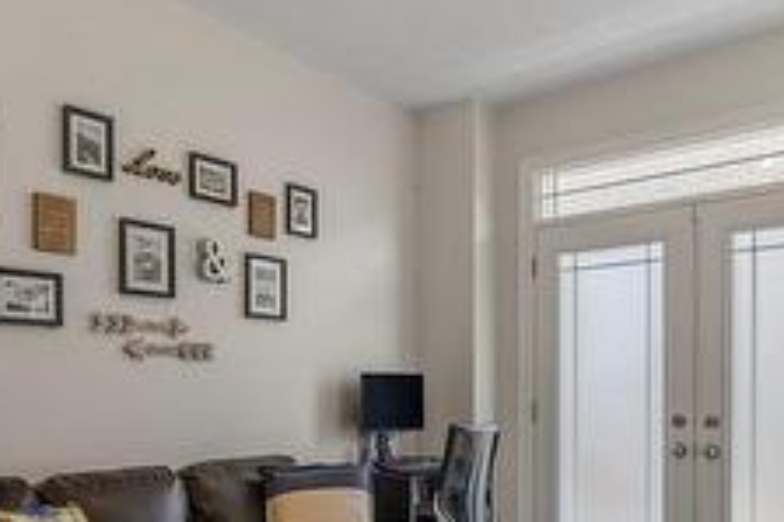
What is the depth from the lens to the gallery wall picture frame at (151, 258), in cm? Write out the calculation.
Edges: (147, 221), (147, 297)
Real size parallel to the image plane ≈ 30.8 cm
Apparent size = 297 - 221 = 76 px
Focal length ≈ 740 px
Depth = focal length × real size / apparent size = 740 × 30.8 / 76 = 299.9 cm
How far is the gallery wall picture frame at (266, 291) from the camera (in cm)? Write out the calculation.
Edges: (265, 254), (265, 320)
Real size parallel to the image plane ≈ 31.2 cm
Apparent size = 320 - 254 = 66 px
Depth = focal length × real size / apparent size = 740 × 31.2 / 66 = 349.8 cm
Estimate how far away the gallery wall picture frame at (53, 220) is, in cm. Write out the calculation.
Edges: (54, 193), (54, 255)
Real size parallel to the image plane ≈ 22.5 cm
Apparent size = 255 - 193 = 62 px
Depth = focal length × real size / apparent size = 740 × 22.5 / 62 = 268.5 cm
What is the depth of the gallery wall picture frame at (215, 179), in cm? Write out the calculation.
Edges: (212, 155), (212, 204)
Real size parallel to the image plane ≈ 21.5 cm
Apparent size = 204 - 155 = 49 px
Depth = focal length × real size / apparent size = 740 × 21.5 / 49 = 324.7 cm
